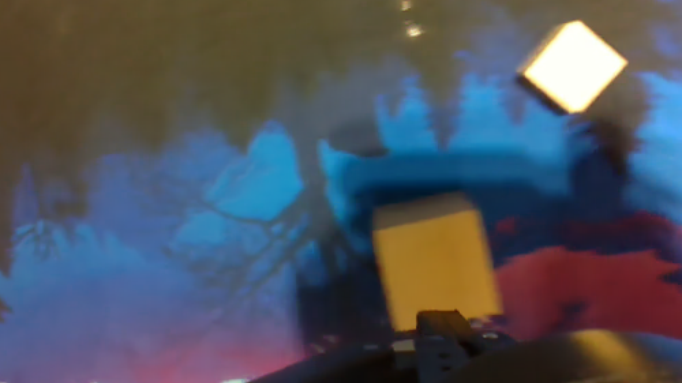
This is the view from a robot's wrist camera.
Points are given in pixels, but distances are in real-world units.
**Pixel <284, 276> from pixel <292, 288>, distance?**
0.8 cm.

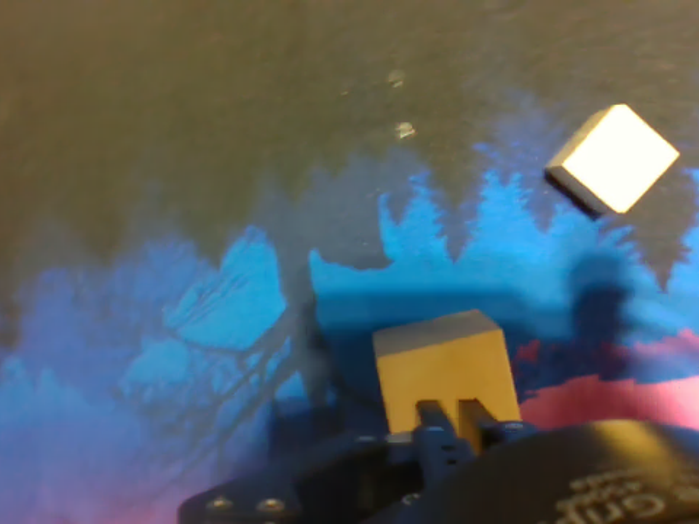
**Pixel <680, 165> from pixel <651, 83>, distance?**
3.7 cm.

